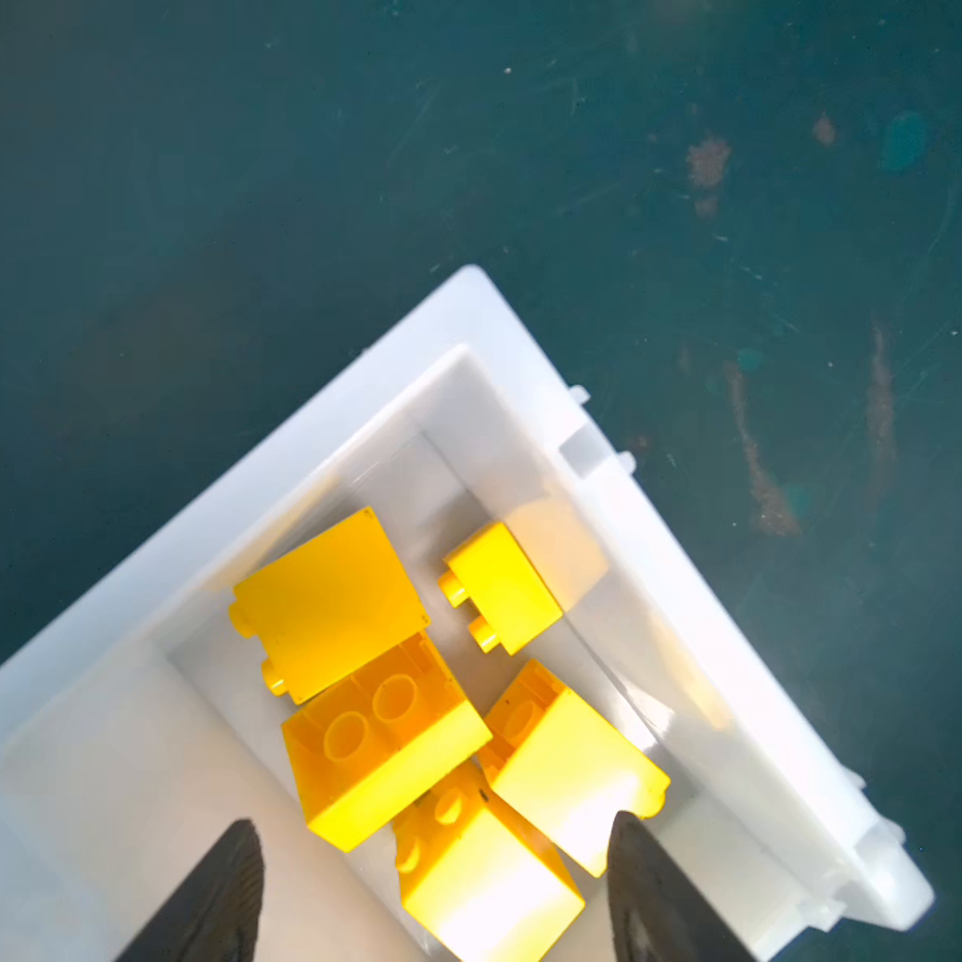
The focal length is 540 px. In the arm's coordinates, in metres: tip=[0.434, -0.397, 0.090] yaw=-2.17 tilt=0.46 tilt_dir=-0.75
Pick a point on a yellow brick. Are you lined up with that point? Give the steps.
Yellow brick: at (390, 729)
Spot straight below the gripper: (414, 722)
Error right in the image ~ -0.007 m
Error up in the image ~ -0.002 m
Image right, in the arm's axes = (cos(yaw), sin(yaw)) = (cos(-2.17), sin(-2.17)) = (-0.564, -0.826)
Image up, in the arm's axes = (-sin(yaw), cos(yaw)) = (0.826, -0.564)
Move = error right * image right + error up * image up = -0.007 * (-0.564, -0.826) + (-0.002) * (0.826, -0.564) = (0.002, 0.007) m
Goal = tip + move = (0.434, -0.397) + (0.002, 0.007) = (0.436, -0.390) m
Length of the move = sqrt(0.002**2 + 0.007**2) = 0.007 m
Lined up (within 0.02 m)? 0.007 < 0.02, so yes
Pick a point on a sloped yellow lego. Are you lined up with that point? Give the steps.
Sloped yellow lego: at (491, 575)
Spot straight below the gripper: (414, 722)
Error right in the image ~ 0.023 m
Error up in the image ~ 0.032 m
Image right, in the arm's axes = (cos(yaw), sin(yaw)) = (cos(-2.17), sin(-2.17)) = (-0.564, -0.826)
Image up, in the arm's axes = (-sin(yaw), cos(yaw)) = (0.826, -0.564)
Move = error right * image right + error up * image up = 0.023 * (-0.564, -0.826) + 0.032 * (0.826, -0.564) = (0.013, -0.037) m
Goal = tip + move = (0.434, -0.397) + (0.013, -0.037) = (0.447, -0.434) m
Length of the move = sqrt(0.013**2 + (-0.037)**2) = 0.039 m
Lined up (within 0.02 m)? 0.039 >= 0.02, so no
